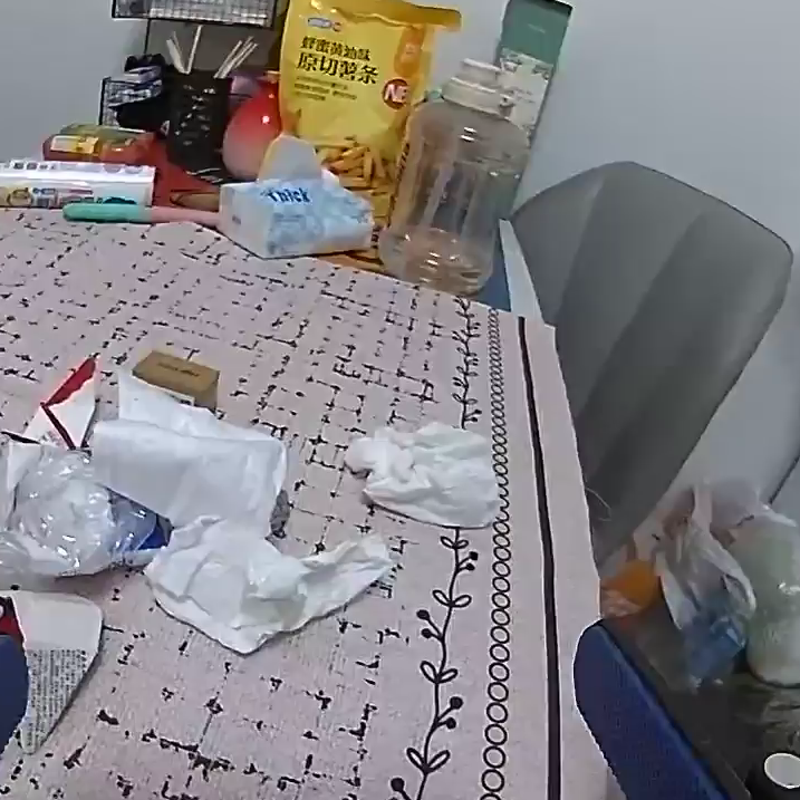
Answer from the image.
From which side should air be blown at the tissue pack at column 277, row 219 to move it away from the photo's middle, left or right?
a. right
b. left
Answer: a. right
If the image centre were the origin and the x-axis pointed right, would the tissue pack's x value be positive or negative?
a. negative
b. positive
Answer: a. negative
